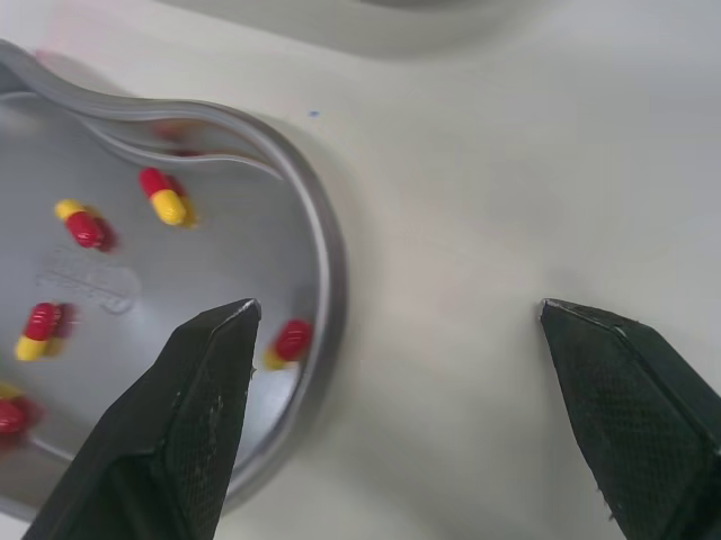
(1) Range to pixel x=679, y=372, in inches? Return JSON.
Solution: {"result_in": 2.6}
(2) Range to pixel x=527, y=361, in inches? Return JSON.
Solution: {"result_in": 4.0}
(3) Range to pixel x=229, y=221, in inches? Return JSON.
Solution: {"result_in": 4.9}
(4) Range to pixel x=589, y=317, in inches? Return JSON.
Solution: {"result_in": 3.3}
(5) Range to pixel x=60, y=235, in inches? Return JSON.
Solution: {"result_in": 5.6}
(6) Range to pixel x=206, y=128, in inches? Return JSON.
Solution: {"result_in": 4.5}
